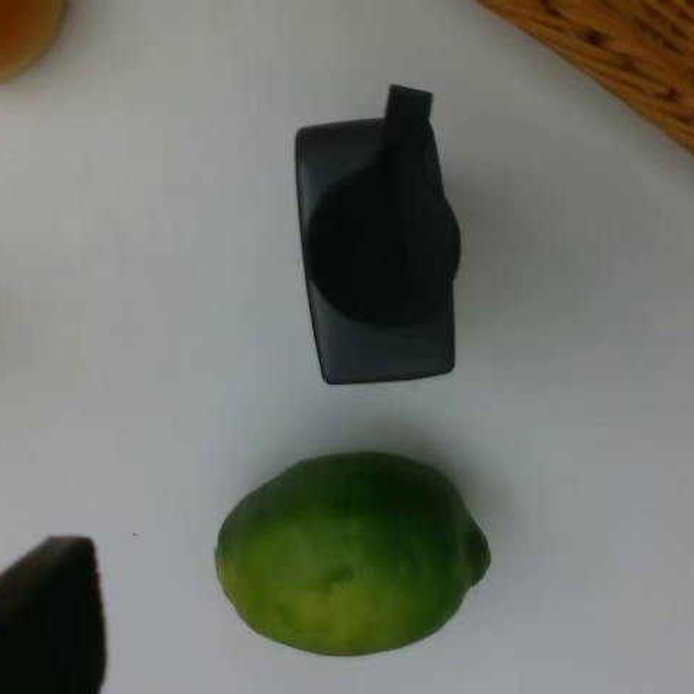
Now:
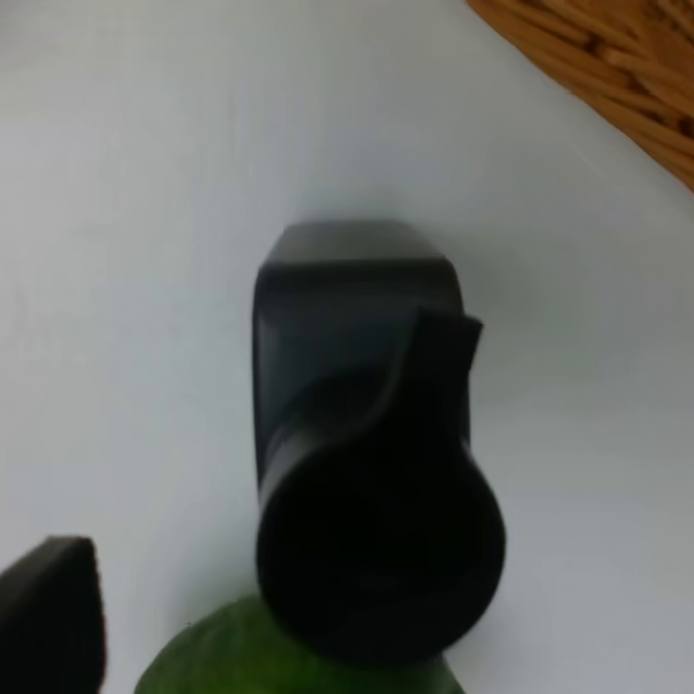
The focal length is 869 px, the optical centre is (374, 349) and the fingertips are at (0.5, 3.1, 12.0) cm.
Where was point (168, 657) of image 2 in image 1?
[240, 501]
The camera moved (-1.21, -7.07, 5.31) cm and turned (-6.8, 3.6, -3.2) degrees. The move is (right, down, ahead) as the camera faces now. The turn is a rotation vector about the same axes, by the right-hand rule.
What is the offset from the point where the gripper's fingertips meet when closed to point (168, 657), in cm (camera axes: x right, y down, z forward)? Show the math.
Match in image 1: (240, 501)
Lens distortion: small
Without the rotation = (240, 501) rotated by (6.8, -3.6, 3.2) degrees = (180, 388)
Disparity in y = 388 - 657 = -269 px
Pixels from centre = 388 - 349 = 39 px
Depth = (focal length · move down - pixels from centre · move ahead) / disparity = (869 · (-7.07) - 39 · 5.31) / (-269) = (-6143.83 - 207.09) / (-269) = -6350.92 / (-269) = 23.6 cm
Right of the camera = (x - centre x) · depth / focal length = (168 - 374) · 23.6 / 869 = -5.6 cm
Down from the camera = (y - centre y) · depth / focal length = (657 - 349) · 23.6 / 869 = 8.4 cm
From the fingertips = (right, down, depth) - fingertips = (-5.6, 8.4, 23.6) - (0.5, 3.1, 12.0) = (-6.1, 5.3, 11.6) cm
Between the fingers? no
